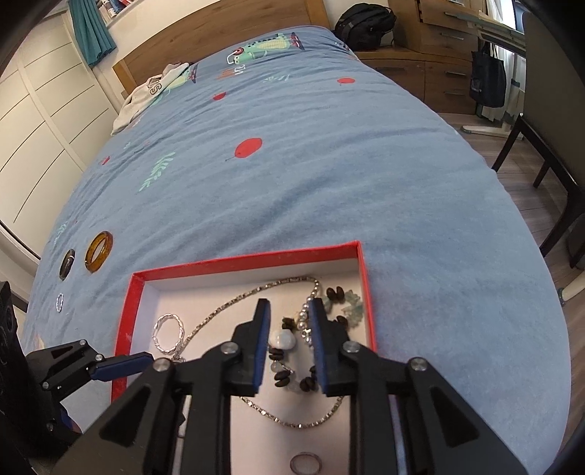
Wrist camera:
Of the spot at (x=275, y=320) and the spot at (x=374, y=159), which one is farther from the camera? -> The spot at (x=374, y=159).
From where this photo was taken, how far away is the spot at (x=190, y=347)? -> Approximately 6.4 inches.
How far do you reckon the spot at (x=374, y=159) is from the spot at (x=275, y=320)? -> Approximately 7.4 inches.
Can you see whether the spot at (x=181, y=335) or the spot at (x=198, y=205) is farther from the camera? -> The spot at (x=198, y=205).
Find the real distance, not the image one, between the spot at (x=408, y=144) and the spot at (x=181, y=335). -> Approximately 12.4 inches.
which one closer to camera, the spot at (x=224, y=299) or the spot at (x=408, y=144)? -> The spot at (x=224, y=299).
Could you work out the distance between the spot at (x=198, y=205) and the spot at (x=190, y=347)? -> Approximately 6.5 inches.
